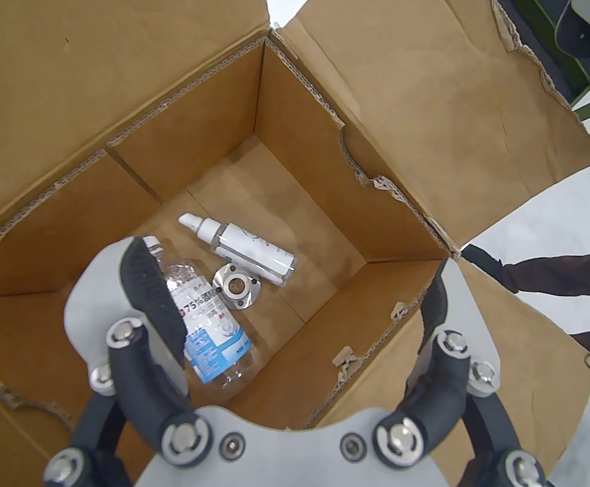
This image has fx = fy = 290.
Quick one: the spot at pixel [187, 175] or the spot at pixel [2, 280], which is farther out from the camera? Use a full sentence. When the spot at pixel [2, 280] and the spot at pixel [187, 175] are compared by camera distance, the farther is the spot at pixel [187, 175].
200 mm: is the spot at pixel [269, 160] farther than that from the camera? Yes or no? Yes
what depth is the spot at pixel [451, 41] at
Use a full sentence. The z-distance from the camera to the spot at pixel [451, 41] is 206 mm.
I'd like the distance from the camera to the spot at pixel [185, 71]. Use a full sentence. The camera sees the spot at pixel [185, 71] at a depth of 195 mm.
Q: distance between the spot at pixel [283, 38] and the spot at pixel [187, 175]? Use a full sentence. The vector from the spot at pixel [283, 38] to the spot at pixel [187, 175] has a length of 172 mm.
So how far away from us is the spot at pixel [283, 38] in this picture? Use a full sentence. The spot at pixel [283, 38] is at a depth of 218 mm.
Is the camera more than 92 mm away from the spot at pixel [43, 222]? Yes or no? Yes
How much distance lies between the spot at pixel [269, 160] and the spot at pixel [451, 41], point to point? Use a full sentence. From the spot at pixel [269, 160] to the spot at pixel [451, 41] it is 226 mm.
